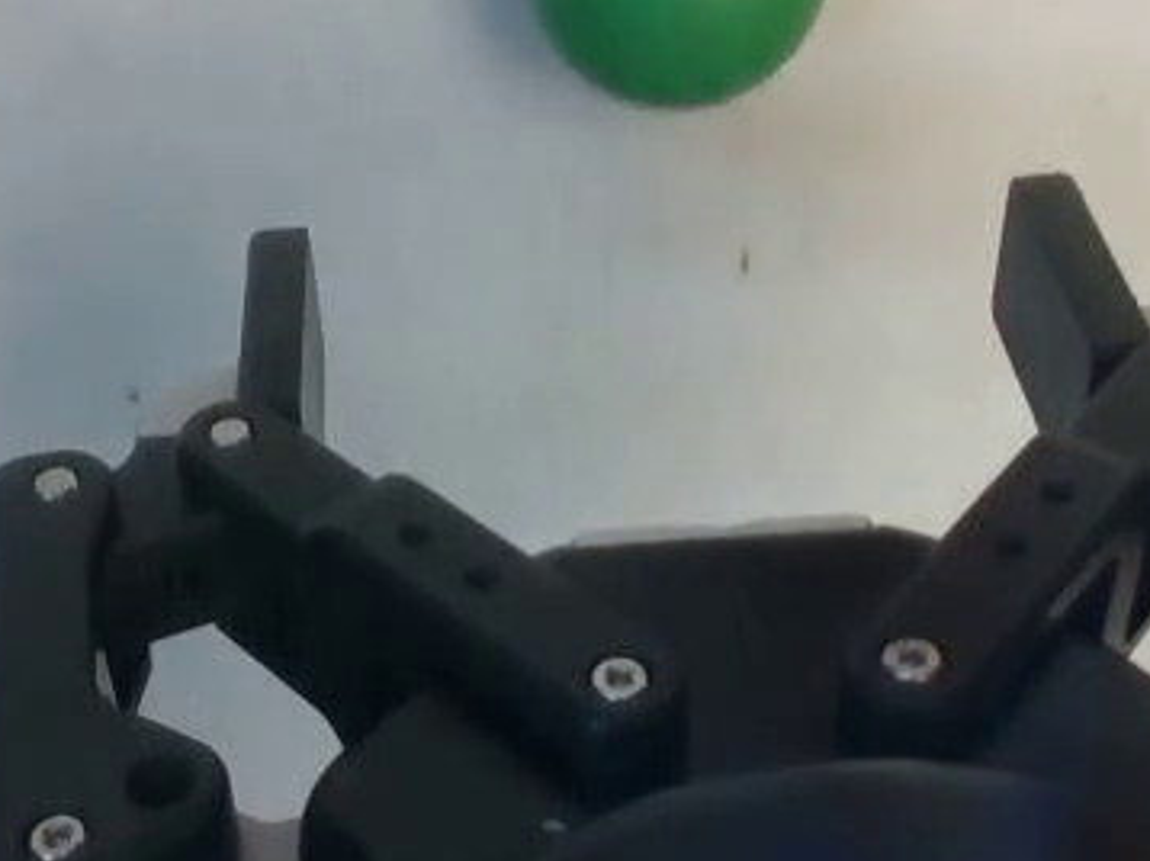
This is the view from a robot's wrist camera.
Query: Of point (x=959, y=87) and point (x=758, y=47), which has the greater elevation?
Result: Point (x=758, y=47).
